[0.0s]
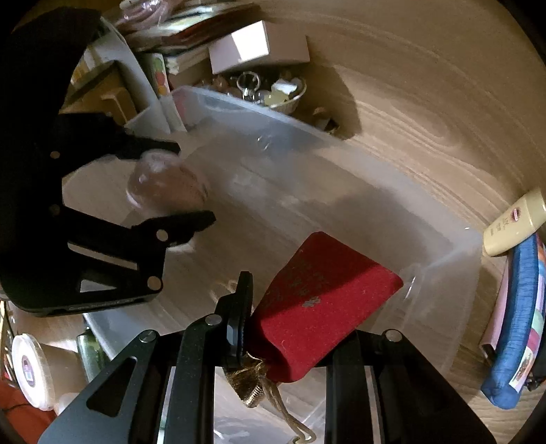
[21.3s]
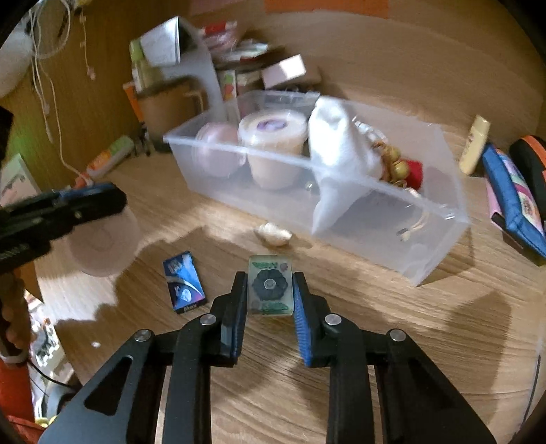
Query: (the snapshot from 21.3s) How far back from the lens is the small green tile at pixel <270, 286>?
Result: Depth: 12 cm.
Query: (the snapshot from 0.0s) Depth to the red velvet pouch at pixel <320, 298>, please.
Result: It's 8 cm away.
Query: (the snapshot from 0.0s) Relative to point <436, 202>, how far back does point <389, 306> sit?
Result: Approximately 4 cm.
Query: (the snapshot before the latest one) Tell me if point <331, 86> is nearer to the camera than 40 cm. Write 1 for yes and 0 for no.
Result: 1
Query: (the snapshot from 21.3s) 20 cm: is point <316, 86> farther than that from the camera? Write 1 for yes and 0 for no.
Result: 1
